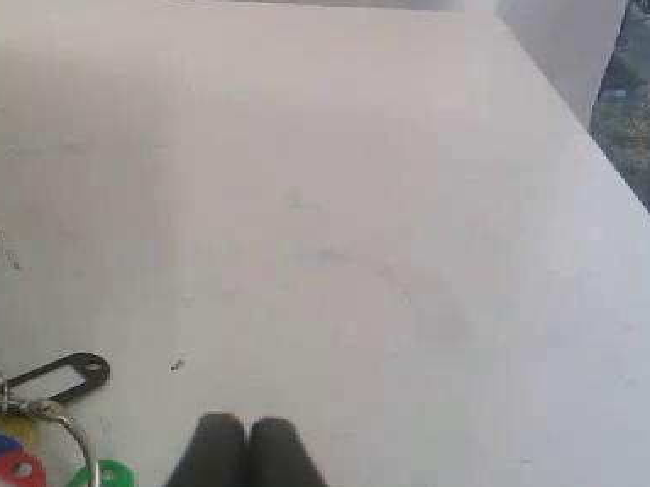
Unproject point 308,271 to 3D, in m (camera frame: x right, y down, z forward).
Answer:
(-0.008, 0.014, 0.416)

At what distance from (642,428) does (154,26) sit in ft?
1.514

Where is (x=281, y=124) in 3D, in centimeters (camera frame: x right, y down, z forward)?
(-2.8, -7.7, 53.5)

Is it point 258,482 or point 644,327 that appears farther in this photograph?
point 644,327

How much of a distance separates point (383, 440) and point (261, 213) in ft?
0.532

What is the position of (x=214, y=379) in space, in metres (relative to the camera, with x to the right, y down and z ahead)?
(-0.047, 0.058, 0.349)

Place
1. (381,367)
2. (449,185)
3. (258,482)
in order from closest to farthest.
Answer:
(258,482) → (381,367) → (449,185)

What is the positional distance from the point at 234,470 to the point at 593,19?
799 millimetres

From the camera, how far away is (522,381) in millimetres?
370

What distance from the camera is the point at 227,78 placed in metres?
0.582

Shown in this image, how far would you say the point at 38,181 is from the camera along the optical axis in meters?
0.454

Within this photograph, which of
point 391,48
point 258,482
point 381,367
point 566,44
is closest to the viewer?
point 258,482

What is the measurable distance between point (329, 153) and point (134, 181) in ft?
0.398

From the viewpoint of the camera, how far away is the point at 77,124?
510mm

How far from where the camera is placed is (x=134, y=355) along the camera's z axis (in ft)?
1.165

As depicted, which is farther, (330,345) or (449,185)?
(449,185)

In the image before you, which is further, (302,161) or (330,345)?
(302,161)

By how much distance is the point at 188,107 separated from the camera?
54.2cm

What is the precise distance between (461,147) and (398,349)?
0.643 feet

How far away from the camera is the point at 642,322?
0.411m

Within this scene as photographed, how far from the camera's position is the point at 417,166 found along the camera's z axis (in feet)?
1.668

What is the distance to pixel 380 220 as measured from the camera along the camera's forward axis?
1.503 ft
